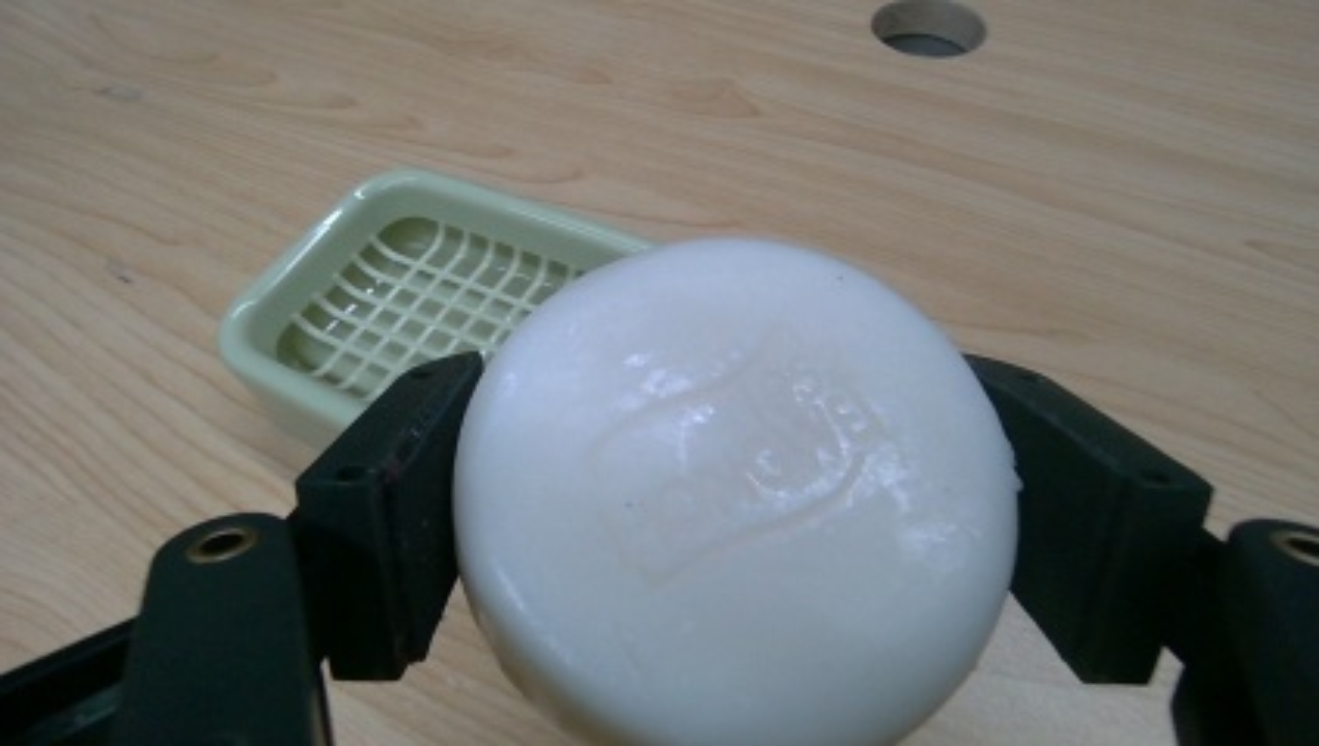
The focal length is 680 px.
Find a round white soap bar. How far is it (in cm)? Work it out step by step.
Location: (735, 483)
Edge pixels: (455, 492), (1015, 492)
Apparent size = 1015 - 455 = 560 px
Physical size ~ 6.0 cm
Distance = focal length * physical size / apparent size = 680 * 6.0 / 560 = 7.3 cm
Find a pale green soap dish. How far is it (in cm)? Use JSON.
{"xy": [405, 287], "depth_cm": 20.9}
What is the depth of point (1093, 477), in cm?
7.0
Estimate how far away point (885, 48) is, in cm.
29.4
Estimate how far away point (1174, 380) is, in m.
0.194
